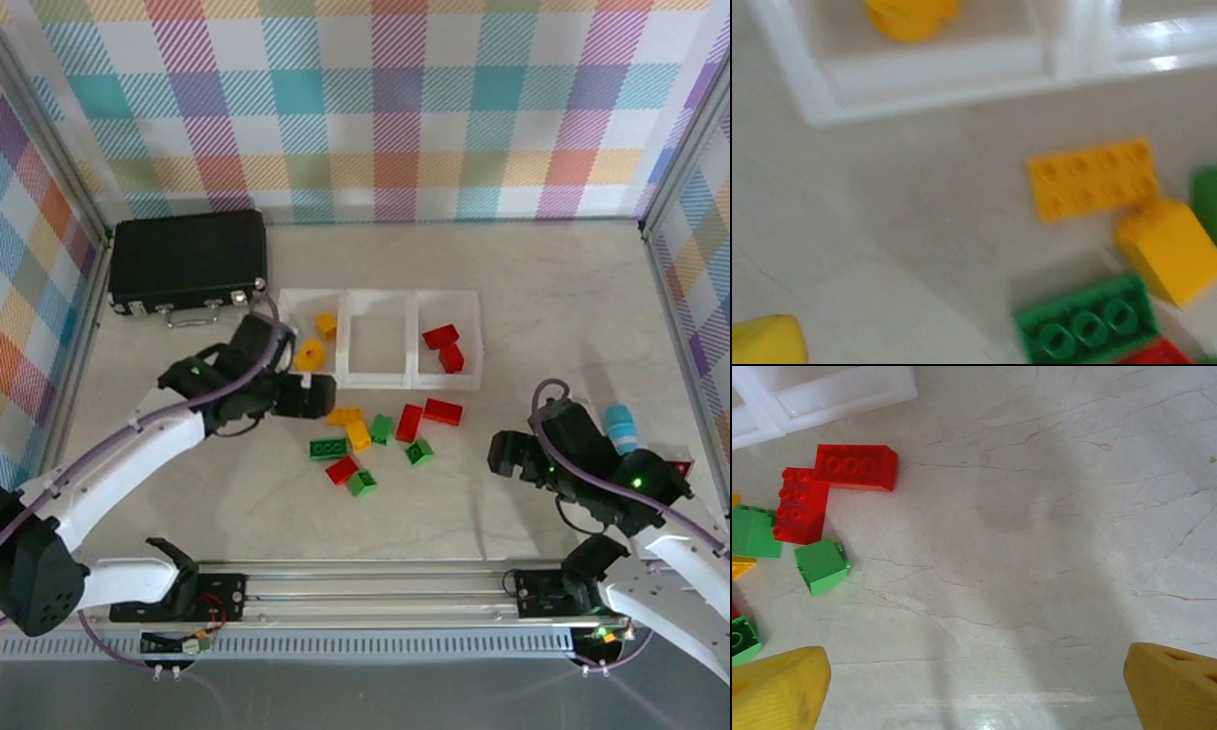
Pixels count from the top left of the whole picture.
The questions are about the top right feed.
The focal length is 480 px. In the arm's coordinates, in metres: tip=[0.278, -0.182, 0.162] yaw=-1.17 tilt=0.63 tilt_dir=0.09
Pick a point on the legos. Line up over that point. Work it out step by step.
Legos: at (1089, 323)
Spot straight below the gripper: (976, 274)
Offset right in the picture ≈ 0.051 m
Offset up in the picture ≈ -0.023 m
Picture right, in the arm's axes = (cos(yaw), sin(yaw)) = (cos(-1.17), sin(-1.17)) = (0.390, -0.921)
Picture up, in the arm's axes = (-sin(yaw), cos(yaw)) = (0.921, 0.390)
Move = offset right × picture right + offset up × picture up = 0.051 × (0.390, -0.921) + (-0.023) × (0.921, 0.390) = (-0.001, -0.056) m
Target = tip + move = (0.278, -0.182) + (-0.001, -0.056) = (0.277, -0.238) m
Length of the move = √((-0.001)² + (-0.056)²) = 0.056 m
Lined up already (within 0.02 m)? 0.056 ≥ 0.02, so no
